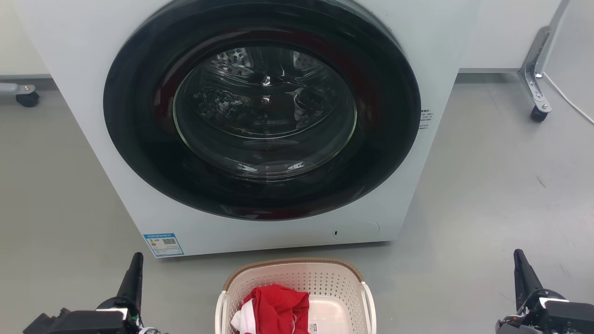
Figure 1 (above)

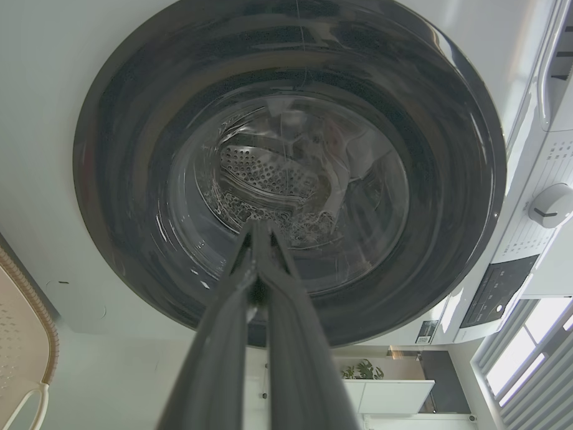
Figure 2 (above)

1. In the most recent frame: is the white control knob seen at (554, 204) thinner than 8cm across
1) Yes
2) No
1
